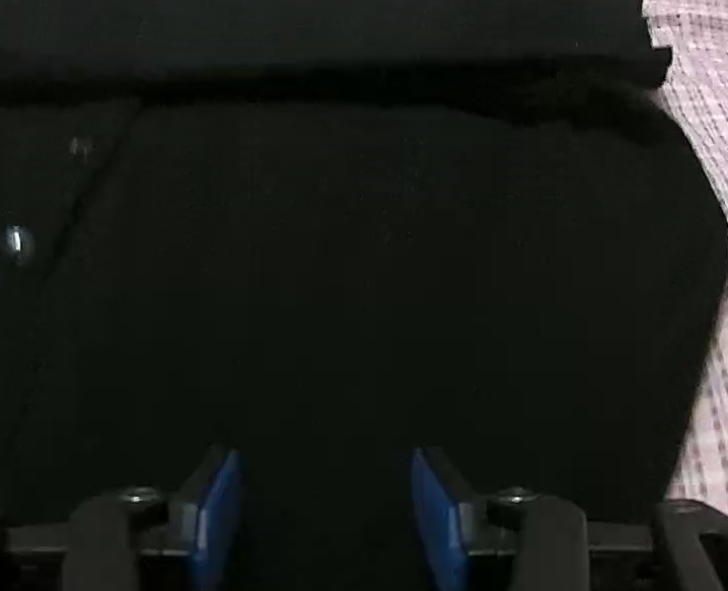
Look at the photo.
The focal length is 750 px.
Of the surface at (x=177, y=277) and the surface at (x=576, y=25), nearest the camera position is the surface at (x=177, y=277).
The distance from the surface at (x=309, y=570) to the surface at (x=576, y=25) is 29cm.
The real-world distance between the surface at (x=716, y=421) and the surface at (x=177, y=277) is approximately 16cm.
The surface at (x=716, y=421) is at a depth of 19cm.
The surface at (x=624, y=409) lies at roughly 19cm from the camera.
